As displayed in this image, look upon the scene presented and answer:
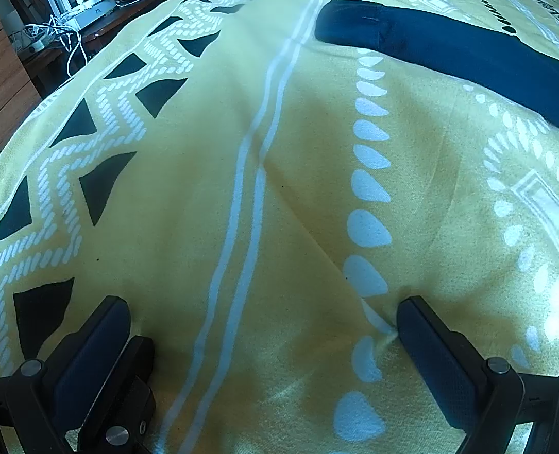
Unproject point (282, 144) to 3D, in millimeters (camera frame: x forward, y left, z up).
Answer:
(168, -2, 44)

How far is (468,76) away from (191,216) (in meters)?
0.228

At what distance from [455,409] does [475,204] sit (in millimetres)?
104

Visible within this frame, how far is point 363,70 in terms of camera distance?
20.7 cm

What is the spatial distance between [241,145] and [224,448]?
146 millimetres

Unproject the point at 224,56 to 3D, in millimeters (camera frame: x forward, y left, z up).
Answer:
(228, 44, 138)

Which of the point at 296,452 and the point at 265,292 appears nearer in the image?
the point at 296,452

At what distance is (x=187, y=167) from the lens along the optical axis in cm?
16.3

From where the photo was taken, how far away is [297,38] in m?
0.242

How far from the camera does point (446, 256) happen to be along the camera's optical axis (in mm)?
125

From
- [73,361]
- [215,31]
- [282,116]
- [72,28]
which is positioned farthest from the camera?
[72,28]

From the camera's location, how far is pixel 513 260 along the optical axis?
118mm

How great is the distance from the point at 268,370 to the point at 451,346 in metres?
0.062

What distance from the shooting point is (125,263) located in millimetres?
133

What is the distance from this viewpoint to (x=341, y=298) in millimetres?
119

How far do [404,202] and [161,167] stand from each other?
12.9cm

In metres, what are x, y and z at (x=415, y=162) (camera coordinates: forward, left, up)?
(0.155, -0.073, 0.033)

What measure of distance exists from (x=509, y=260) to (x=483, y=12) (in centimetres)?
42.0

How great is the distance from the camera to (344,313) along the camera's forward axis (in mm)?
116

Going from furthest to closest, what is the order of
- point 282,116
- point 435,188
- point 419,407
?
1. point 282,116
2. point 435,188
3. point 419,407

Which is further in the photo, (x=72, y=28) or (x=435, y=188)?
(x=72, y=28)

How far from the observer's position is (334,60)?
21.6cm

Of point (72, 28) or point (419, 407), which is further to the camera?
point (72, 28)
